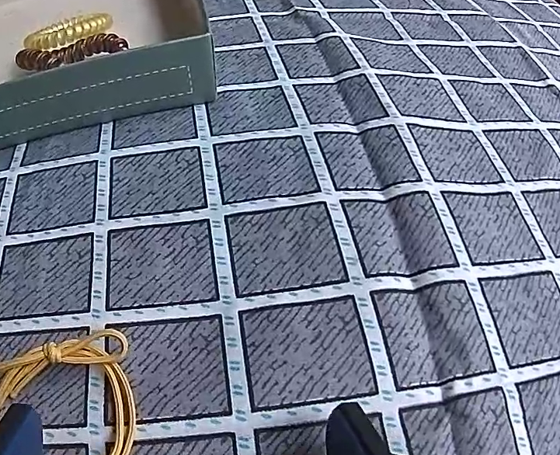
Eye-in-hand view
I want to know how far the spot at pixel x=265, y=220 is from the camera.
173 millimetres.
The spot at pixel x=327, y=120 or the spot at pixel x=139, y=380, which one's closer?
Going with the spot at pixel x=139, y=380.
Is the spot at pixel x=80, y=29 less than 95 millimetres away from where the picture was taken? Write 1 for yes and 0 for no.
0
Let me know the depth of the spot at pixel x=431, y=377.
Maybe 139 millimetres.
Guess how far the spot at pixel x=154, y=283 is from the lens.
The spot at pixel x=154, y=283 sits about 155 millimetres away.
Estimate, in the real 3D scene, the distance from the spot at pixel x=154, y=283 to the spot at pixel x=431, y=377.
About 95 millimetres.
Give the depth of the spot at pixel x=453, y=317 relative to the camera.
I'd say 149 millimetres.
